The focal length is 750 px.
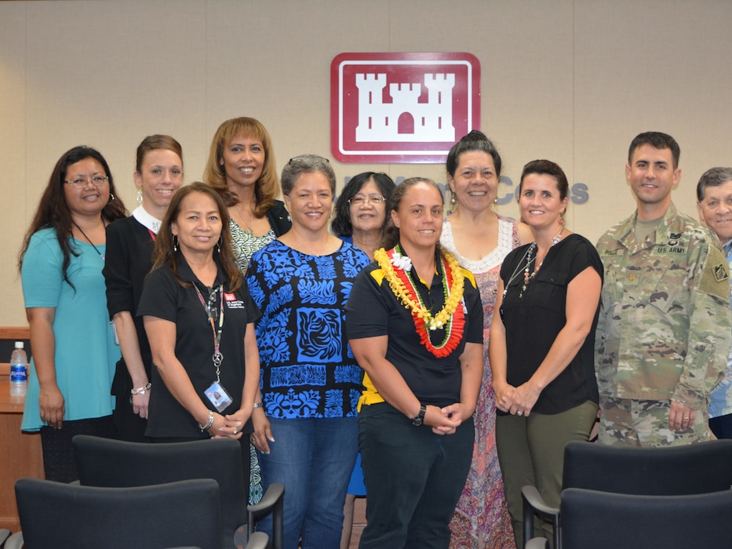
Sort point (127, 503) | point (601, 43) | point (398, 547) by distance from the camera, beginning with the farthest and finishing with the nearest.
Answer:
point (601, 43)
point (398, 547)
point (127, 503)

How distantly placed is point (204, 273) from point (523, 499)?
51.9 inches

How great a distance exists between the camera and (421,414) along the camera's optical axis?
2489mm

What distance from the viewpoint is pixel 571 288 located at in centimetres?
273

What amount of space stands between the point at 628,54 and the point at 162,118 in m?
3.57

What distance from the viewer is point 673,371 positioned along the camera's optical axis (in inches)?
110

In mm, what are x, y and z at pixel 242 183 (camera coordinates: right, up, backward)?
(-536, 394, -3249)

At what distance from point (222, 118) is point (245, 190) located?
2655 millimetres

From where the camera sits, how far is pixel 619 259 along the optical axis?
293 cm

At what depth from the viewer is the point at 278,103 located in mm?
5699

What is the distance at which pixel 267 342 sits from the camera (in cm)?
278

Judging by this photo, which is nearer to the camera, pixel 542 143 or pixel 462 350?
pixel 462 350

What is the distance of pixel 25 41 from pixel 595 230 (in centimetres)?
458

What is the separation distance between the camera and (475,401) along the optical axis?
2.64 m

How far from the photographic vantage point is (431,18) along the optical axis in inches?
221

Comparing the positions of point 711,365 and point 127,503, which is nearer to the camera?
point 127,503

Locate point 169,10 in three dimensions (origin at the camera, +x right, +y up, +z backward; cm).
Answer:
(-149, 200, -565)

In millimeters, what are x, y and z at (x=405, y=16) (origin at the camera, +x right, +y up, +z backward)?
(294, 1941, -5625)

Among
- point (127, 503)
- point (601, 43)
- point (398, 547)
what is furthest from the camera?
point (601, 43)

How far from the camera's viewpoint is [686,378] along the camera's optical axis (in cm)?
273

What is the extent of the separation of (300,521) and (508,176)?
3.61m

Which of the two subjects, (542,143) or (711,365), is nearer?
(711,365)

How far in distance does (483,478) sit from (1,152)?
4555 millimetres
